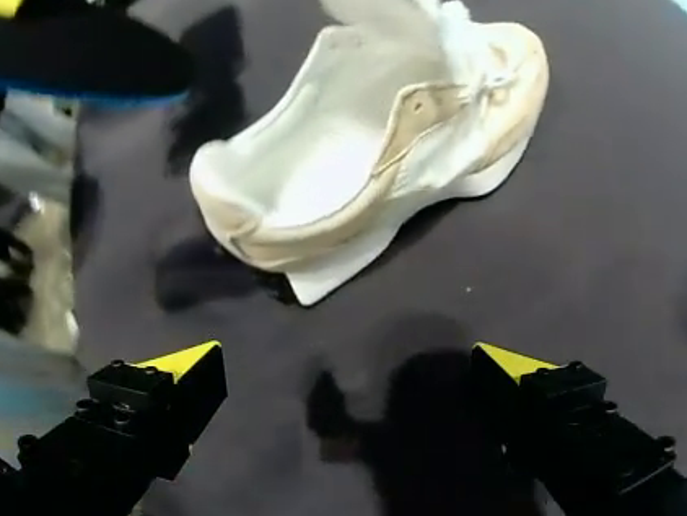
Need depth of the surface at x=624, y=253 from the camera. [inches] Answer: 7.7
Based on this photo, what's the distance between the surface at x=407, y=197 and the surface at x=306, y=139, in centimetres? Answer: 7.5
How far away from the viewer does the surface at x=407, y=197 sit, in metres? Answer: 0.189
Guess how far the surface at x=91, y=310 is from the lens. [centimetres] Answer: 29.3
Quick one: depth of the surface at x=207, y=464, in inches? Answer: 8.8
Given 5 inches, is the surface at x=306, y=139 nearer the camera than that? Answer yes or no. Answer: No
